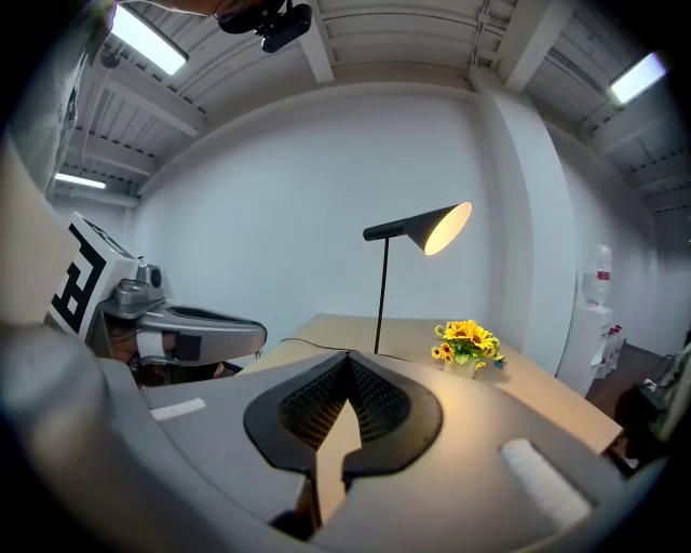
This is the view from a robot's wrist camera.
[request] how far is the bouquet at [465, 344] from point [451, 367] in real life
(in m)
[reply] 0.085 m
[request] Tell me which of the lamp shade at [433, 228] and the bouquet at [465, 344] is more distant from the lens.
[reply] the bouquet
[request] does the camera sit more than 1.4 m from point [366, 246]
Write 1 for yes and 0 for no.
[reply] 0
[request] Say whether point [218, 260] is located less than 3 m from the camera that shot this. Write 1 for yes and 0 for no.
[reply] 1
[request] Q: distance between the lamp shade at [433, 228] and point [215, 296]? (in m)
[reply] 1.721 m
